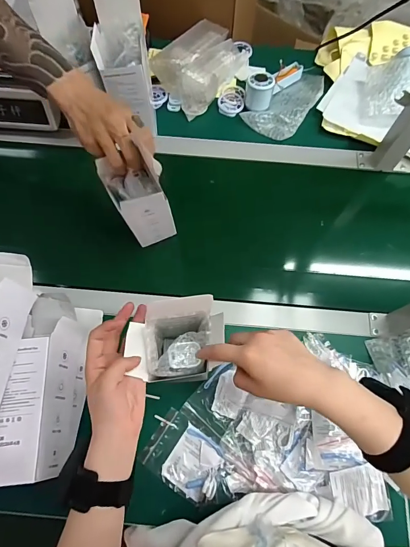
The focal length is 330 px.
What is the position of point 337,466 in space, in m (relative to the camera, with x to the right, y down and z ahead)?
(0.186, 0.271, 0.464)

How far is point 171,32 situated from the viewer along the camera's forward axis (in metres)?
0.891

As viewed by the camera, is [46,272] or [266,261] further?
[46,272]

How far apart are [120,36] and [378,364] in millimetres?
679

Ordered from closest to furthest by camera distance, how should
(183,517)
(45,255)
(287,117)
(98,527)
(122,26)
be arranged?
(98,527) → (183,517) → (122,26) → (287,117) → (45,255)

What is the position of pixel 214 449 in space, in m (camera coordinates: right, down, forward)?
(0.015, 0.264, 0.498)

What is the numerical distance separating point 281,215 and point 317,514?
0.582 metres

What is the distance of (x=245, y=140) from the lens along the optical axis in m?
0.716

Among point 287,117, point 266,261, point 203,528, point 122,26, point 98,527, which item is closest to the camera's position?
point 98,527

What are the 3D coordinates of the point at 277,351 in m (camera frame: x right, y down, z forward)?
(0.075, 0.080, 0.341)

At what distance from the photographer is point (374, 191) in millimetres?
774

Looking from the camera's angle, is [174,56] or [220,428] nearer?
[220,428]

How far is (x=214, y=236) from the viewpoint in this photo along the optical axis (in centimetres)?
82.4

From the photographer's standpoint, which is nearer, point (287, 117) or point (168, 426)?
point (168, 426)

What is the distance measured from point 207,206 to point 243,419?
486 mm

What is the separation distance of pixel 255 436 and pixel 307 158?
1.825 feet

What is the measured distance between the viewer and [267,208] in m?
0.790

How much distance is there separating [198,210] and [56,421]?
541 mm

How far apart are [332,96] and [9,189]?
2.818 feet

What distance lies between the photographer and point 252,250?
2.704 ft

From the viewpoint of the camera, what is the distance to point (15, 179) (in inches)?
37.70

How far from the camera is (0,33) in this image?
41.2cm

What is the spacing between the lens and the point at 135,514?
47.2 cm
